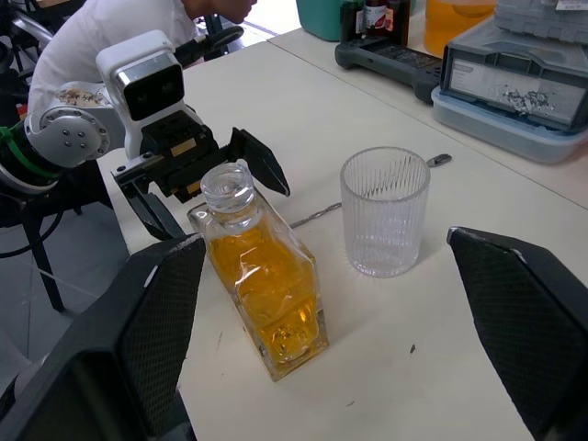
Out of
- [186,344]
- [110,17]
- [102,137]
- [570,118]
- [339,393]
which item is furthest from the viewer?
[110,17]

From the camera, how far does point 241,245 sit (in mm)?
204

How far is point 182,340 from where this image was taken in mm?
82

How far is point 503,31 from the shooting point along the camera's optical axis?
1.393 ft

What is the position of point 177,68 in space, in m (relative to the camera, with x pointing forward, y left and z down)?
(0.216, 0.070, -0.089)

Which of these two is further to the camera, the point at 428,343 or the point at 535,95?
the point at 535,95

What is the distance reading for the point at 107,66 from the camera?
0.680 feet

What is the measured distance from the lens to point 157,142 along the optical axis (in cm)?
24.8

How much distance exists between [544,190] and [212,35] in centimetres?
34.8

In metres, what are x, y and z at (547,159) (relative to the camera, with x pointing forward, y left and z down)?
(0.379, -0.269, -0.060)

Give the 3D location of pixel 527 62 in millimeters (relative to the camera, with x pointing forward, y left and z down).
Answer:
(369, -241, -158)

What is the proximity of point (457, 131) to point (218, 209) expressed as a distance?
14.50 inches

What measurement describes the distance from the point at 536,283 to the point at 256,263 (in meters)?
0.15

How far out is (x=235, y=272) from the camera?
0.667 ft

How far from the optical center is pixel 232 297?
208 millimetres

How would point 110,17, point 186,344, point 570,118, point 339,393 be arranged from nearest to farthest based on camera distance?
1. point 186,344
2. point 339,393
3. point 570,118
4. point 110,17

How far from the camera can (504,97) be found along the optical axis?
15.83 inches

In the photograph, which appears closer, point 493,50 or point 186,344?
point 186,344

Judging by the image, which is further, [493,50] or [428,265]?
[493,50]

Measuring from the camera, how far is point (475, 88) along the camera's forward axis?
1.388 feet

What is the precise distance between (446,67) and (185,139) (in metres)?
0.34

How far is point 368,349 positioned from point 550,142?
0.29 metres

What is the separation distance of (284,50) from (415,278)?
1.824 ft
